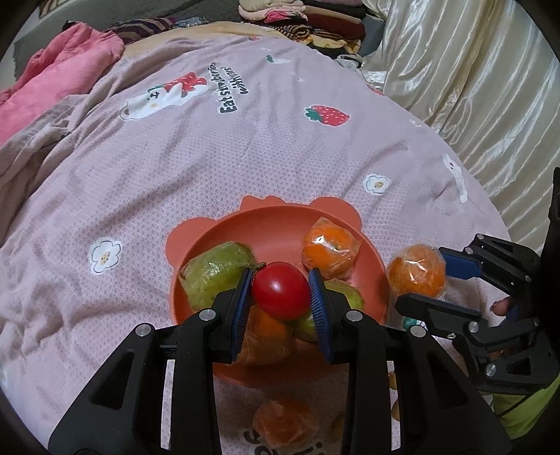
Point x=200, y=229 appears at a camera distance of 156 mm.
Of the orange bear-eared plate at x=273, y=224 and the red tomato at x=280, y=295, the more distant from the viewpoint is the orange bear-eared plate.
The pink bedspread at x=174, y=157 has a depth from the camera of 189 mm.
The straight-line distance between the pink bedspread at x=174, y=157 and point x=315, y=224 is 150 mm.
Point x=349, y=149 has a depth from the camera of 240 mm.
The distance from the camera to the wrapped green fruit at x=213, y=271 is 122 mm.
Of point x=384, y=319 and point x=161, y=142, the one in front from the camera's view is point x=384, y=319.
Of point x=252, y=173 and point x=223, y=262, the more remote from the camera is point x=252, y=173.
